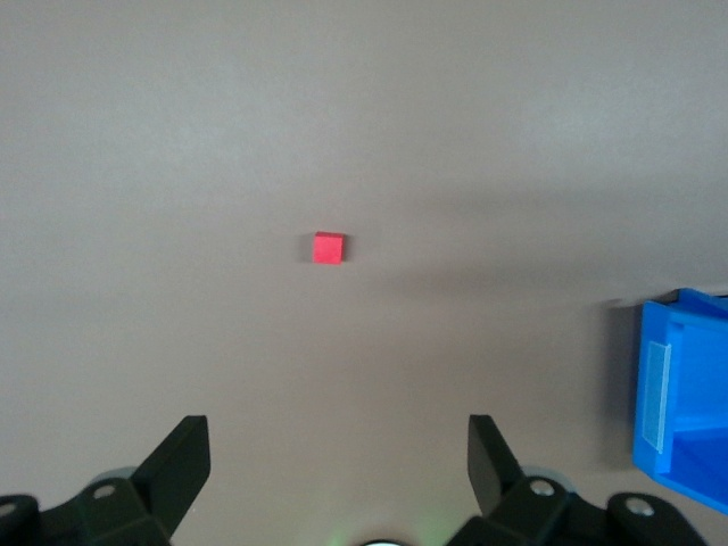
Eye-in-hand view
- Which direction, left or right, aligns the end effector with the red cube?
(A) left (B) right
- (A) left
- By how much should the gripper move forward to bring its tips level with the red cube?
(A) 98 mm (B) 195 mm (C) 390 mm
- (C) 390 mm
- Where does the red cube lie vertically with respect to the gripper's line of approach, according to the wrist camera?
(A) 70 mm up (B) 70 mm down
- (A) 70 mm up
